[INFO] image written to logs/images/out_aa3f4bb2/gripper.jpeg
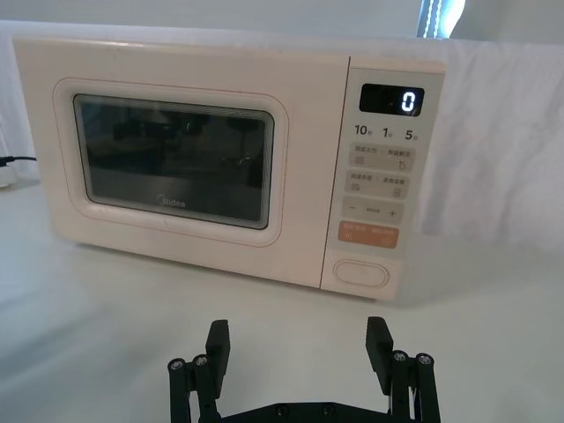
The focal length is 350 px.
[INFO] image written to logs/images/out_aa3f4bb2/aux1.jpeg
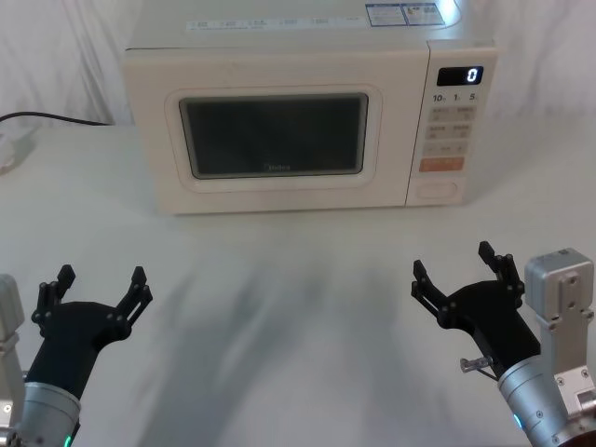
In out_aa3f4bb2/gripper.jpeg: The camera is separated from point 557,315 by 0.398 metres.
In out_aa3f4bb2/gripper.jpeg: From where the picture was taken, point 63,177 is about 0.411 metres away.
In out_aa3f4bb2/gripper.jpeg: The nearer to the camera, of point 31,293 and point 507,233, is point 31,293.
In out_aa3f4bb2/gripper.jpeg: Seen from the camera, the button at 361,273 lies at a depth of 0.370 metres.
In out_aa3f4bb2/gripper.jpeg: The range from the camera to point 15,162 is 0.721 metres.
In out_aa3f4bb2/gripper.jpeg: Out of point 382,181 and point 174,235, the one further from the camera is point 174,235.
